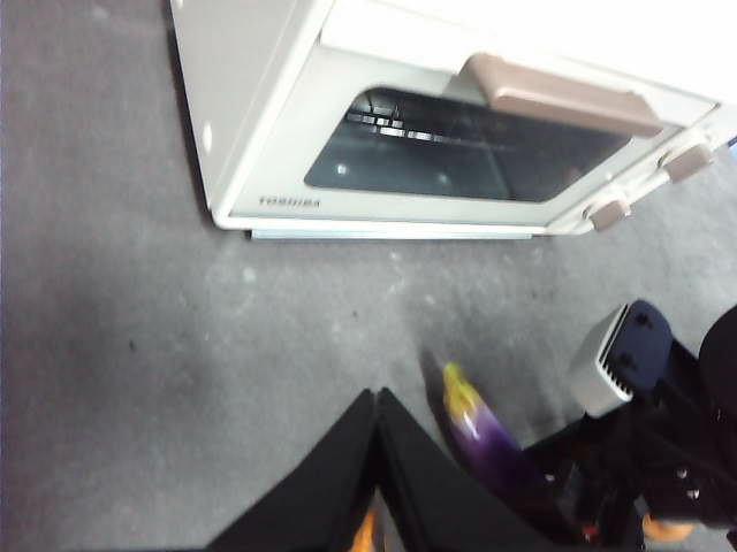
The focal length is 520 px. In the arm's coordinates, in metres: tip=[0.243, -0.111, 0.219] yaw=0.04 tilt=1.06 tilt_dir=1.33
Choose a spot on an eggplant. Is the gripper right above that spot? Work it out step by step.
Eggplant: pixel (478, 420)
Where the gripper would land: (206, 544)
Error right in the image ~ 0.147 m
Error up in the image ~ 0.074 m
Image right, in the arm's axes = (cos(yaw), sin(yaw)) = (cos(0.04), sin(0.04)) = (0.999, 0.040)
Image up, in the arm's axes = (-sin(yaw), cos(yaw)) = (-0.040, 0.999)
Move = error right * image right + error up * image up = 0.147 * (0.999, 0.040) + 0.074 * (-0.040, 0.999) = (0.144, 0.080) m
New position = tip + move = (0.243, -0.111) + (0.144, 0.080) = (0.387, -0.031) m
Distance to move = sqrt(0.144**2 + 0.080**2) = 0.165 m
Lined up (within 0.02 m)? 0.165 >= 0.02, so no
